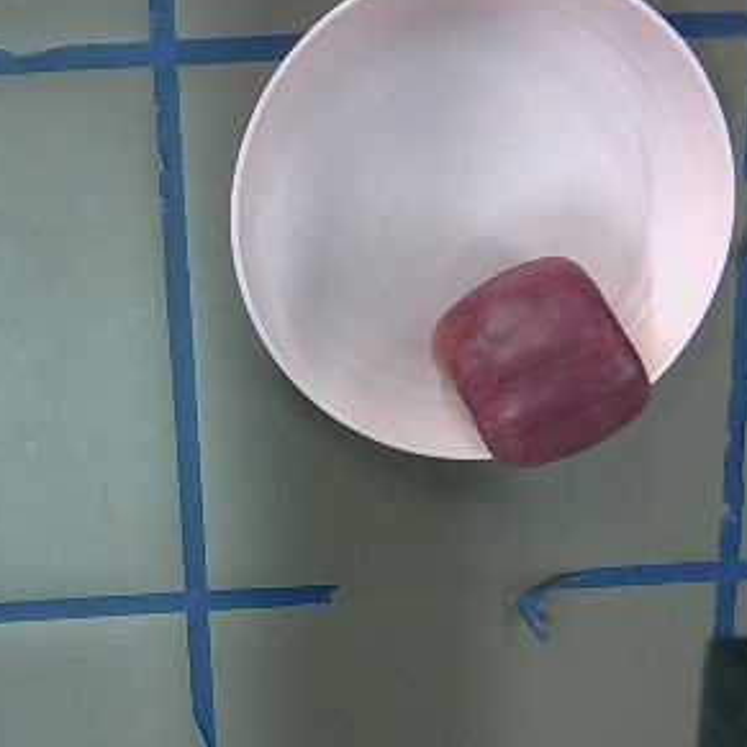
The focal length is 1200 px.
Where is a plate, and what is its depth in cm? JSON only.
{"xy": [491, 111], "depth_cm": 47.8}
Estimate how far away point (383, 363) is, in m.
0.50
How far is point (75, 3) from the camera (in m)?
0.47
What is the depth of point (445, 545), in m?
0.53
